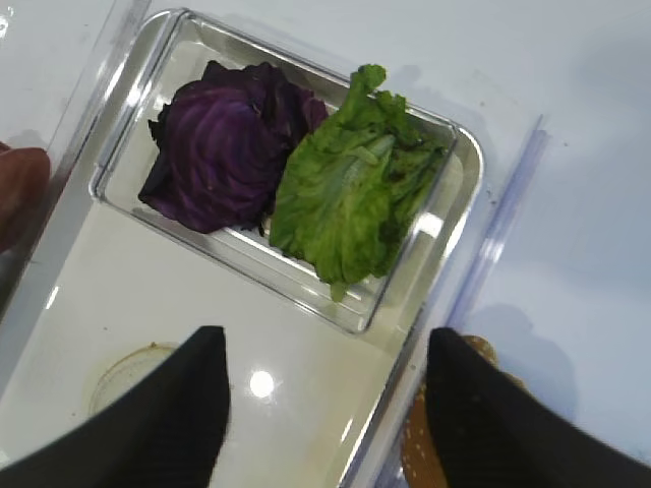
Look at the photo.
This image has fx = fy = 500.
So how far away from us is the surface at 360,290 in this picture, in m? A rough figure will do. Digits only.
0.33

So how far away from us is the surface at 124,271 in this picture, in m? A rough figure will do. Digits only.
0.36

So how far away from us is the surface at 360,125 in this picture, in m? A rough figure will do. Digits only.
0.29

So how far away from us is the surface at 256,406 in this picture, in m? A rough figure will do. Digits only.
0.33

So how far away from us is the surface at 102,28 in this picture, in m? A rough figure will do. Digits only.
0.38

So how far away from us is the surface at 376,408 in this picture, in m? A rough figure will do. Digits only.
0.31

